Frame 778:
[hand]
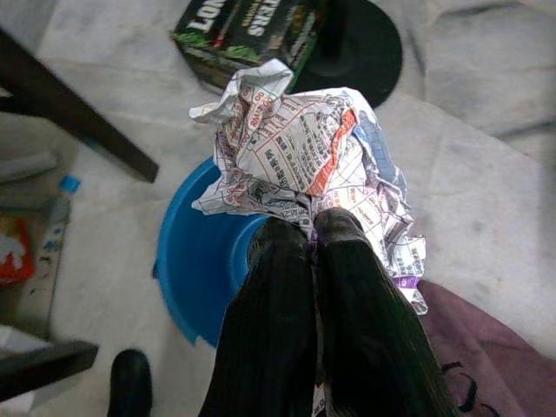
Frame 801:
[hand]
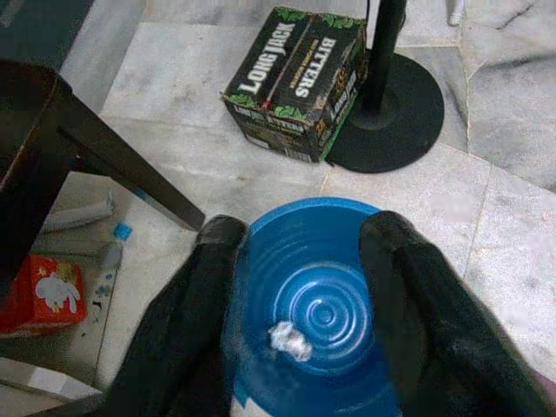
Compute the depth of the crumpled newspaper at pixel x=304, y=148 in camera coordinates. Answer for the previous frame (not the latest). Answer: ~10.2 cm
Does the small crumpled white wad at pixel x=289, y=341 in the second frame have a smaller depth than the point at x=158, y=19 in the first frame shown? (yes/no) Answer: yes
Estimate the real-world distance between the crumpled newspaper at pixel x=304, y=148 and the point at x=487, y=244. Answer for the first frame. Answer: ~63.3 cm
